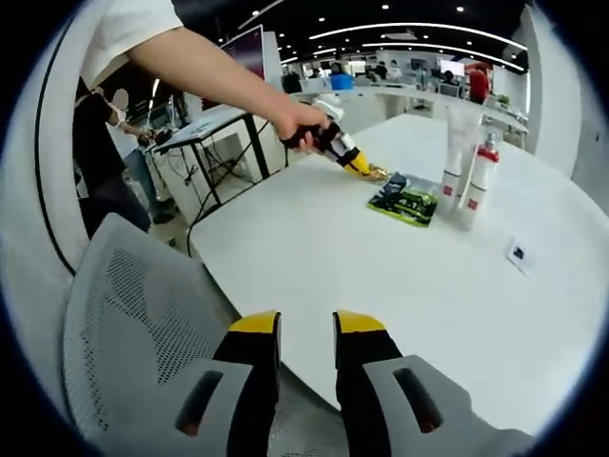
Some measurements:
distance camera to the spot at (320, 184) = 0.424 metres.
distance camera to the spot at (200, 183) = 1.559 metres.
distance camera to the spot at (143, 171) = 1.542 metres.
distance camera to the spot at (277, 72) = 3.410 metres.
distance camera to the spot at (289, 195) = 0.408 metres.
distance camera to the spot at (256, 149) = 0.743 metres.
